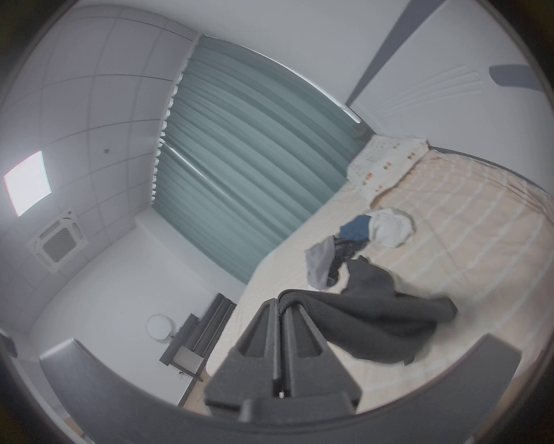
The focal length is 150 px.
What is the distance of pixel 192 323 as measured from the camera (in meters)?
2.065

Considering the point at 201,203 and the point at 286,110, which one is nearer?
the point at 286,110

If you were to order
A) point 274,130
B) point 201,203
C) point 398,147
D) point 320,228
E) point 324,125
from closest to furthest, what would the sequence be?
point 398,147
point 320,228
point 324,125
point 274,130
point 201,203

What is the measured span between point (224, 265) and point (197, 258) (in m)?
0.583

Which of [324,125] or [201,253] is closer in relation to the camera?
[324,125]

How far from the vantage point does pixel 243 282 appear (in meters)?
3.052

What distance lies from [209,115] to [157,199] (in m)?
2.140

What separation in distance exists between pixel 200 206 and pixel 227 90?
1729 millimetres

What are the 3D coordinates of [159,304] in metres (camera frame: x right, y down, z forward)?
(-2.160, 1.508, 2.099)

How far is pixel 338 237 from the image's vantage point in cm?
66.9

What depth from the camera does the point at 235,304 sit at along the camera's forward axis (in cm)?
267.2

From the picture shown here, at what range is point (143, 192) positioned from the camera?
7.524 feet

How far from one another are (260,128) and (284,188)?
743 millimetres

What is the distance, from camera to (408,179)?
0.527 meters

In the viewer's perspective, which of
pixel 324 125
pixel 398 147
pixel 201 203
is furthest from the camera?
pixel 201 203

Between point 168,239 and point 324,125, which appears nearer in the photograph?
point 324,125

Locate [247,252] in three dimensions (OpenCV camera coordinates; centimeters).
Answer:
(-49.1, 51.0, 252.0)

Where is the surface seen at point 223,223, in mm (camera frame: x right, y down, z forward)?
(-854, 14, 2342)

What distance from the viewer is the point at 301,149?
149.9cm

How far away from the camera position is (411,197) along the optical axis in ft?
1.502

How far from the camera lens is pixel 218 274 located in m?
2.878

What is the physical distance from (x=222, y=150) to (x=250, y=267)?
201.3cm

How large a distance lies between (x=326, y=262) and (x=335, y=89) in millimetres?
1222
